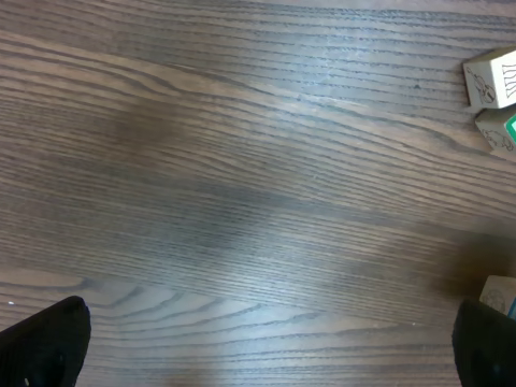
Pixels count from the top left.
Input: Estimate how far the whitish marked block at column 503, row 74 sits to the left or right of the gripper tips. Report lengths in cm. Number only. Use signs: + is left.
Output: -14.2
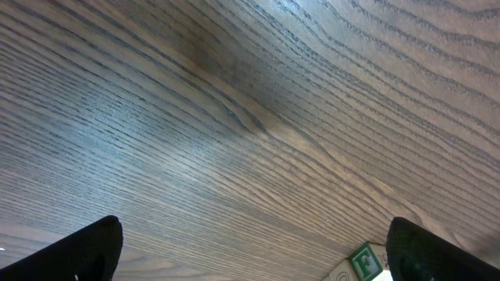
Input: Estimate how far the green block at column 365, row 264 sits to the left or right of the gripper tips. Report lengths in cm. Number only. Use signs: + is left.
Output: -11.0
